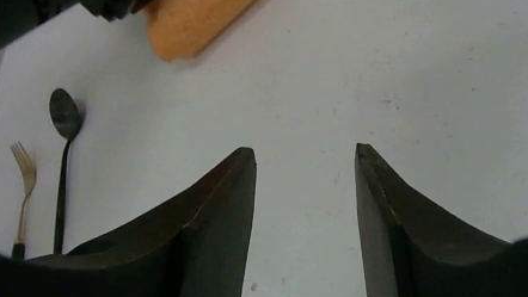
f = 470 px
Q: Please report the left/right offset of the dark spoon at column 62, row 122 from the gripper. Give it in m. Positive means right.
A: -0.255
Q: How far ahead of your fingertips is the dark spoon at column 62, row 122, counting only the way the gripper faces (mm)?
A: 204
